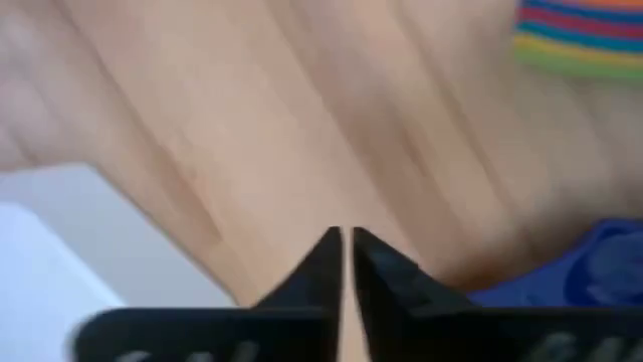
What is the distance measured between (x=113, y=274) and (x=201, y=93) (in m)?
0.119

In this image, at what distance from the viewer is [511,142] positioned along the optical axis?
5.39 inches

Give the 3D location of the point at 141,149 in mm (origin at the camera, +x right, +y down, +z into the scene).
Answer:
(-120, -22, 219)

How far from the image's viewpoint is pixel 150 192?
229mm

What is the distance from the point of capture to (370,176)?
165 millimetres

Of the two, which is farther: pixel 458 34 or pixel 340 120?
pixel 340 120

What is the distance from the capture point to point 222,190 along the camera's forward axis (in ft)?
0.668

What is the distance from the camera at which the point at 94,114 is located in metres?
0.225

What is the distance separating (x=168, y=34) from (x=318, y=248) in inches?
6.41

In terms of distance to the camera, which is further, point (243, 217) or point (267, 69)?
point (243, 217)

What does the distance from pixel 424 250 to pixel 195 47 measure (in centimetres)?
16.4

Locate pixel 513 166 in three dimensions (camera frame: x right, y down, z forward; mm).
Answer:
(84, -7, 139)

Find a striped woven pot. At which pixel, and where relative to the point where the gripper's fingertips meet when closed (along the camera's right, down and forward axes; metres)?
(582, 36), offset (0.084, -0.071, 0.006)

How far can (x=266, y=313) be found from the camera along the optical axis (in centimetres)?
3.5

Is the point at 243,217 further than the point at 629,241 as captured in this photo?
Yes

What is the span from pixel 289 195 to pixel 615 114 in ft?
0.483

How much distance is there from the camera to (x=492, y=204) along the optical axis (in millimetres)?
148

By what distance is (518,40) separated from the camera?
0.406ft
